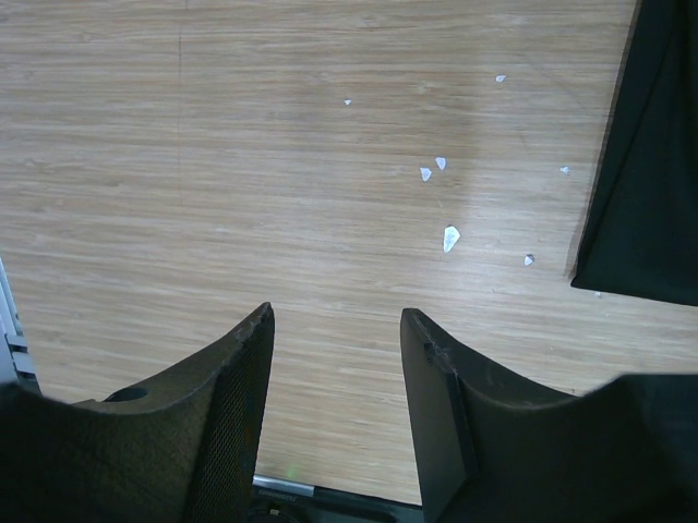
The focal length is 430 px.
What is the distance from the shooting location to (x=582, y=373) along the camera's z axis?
0.267 m

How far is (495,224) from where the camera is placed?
0.246 metres

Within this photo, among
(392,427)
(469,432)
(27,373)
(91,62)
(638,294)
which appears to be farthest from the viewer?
(27,373)

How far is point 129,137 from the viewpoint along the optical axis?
27.6 centimetres

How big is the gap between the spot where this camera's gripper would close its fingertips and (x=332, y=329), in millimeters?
148

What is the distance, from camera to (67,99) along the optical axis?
276mm

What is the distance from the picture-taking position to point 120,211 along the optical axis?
29.7cm

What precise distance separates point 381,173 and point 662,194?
0.147 m

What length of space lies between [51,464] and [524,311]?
25.8 cm

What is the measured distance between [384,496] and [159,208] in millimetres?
277

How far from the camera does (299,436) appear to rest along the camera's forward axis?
33.6 centimetres

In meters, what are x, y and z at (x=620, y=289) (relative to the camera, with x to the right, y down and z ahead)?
(0.154, 0.014, 0.241)

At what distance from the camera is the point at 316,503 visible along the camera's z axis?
357 millimetres

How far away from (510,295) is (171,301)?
236 mm

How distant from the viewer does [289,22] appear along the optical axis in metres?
0.232

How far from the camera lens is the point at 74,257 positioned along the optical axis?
32.1 cm

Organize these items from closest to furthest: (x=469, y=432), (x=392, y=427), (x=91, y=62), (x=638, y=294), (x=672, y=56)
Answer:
(x=469, y=432)
(x=672, y=56)
(x=638, y=294)
(x=91, y=62)
(x=392, y=427)

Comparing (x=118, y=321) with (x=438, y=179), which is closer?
(x=438, y=179)

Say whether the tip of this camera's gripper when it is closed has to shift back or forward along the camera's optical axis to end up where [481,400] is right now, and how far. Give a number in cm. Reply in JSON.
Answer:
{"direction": "back", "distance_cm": 8.1}

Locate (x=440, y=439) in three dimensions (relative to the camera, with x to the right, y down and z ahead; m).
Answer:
(0.019, 0.038, 0.092)

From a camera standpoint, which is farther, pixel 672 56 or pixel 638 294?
pixel 638 294

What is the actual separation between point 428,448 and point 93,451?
0.255 feet

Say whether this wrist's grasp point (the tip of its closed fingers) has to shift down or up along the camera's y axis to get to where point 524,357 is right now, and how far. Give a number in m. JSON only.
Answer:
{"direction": "down", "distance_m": 0.042}

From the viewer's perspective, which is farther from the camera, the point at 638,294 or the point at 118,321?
the point at 118,321

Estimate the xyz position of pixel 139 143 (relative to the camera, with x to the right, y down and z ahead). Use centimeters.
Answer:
(-13.7, -7.8, 27.6)

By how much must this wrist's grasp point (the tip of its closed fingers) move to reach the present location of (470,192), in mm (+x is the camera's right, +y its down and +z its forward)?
(72, -59, 93)

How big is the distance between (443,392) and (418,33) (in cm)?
19.7
